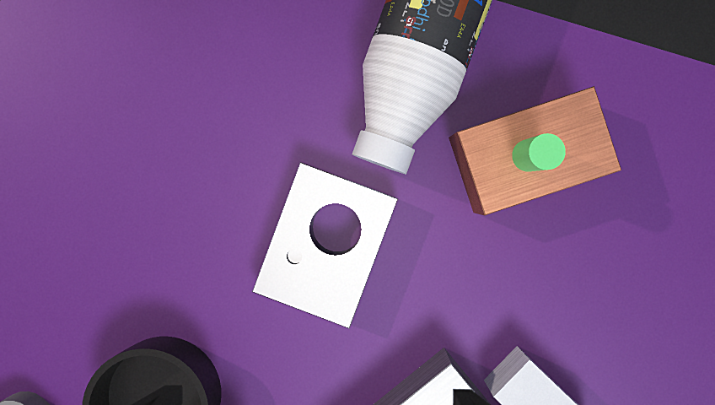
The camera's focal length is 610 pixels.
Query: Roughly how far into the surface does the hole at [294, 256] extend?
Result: approx. 0.005 m
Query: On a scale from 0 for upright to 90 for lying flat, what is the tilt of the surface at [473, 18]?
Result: approx. 42 deg
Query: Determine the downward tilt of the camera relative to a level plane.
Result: approx. 88 deg
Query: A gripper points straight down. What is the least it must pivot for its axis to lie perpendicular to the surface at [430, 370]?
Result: approx. 90 deg
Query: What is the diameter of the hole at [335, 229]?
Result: approx. 0.028 m
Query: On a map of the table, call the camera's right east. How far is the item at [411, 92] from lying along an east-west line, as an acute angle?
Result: approx. 70 deg
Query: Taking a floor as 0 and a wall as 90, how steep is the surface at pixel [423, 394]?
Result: approx. 1 deg
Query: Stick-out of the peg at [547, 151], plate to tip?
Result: approx. 0.033 m
